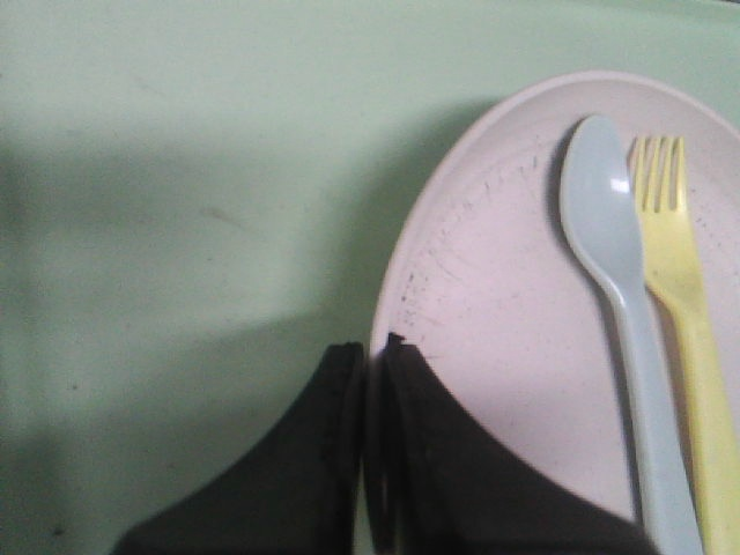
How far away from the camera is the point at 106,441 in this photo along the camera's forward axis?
5.00 inches

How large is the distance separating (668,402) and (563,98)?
10.6cm

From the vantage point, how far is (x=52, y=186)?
13.6cm

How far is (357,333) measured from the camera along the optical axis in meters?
0.161

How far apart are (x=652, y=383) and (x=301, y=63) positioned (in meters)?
0.153

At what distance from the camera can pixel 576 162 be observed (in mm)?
189

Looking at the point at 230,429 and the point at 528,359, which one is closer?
the point at 230,429

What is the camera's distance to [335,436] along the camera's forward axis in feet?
0.269

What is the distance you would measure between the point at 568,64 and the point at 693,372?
12.9cm

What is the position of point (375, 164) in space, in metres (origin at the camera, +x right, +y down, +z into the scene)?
(0.001, -0.028, 0.179)

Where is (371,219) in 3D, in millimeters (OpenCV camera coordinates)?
(0, -10, 173)

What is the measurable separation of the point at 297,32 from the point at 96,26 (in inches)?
2.27

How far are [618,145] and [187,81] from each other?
0.140 m

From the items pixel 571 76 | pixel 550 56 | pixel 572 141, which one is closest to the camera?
pixel 571 76

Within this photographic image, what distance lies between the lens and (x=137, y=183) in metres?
0.145

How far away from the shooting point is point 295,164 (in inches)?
6.56

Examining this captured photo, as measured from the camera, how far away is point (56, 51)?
14.5cm

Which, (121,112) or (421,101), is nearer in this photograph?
(121,112)

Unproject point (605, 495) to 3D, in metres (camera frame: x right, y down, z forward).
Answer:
(0.072, 0.075, 0.177)

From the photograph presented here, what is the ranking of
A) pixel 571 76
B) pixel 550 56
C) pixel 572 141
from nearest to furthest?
1. pixel 571 76
2. pixel 572 141
3. pixel 550 56

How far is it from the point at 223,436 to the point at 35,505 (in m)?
0.040

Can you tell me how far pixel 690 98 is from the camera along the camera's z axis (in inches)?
7.42
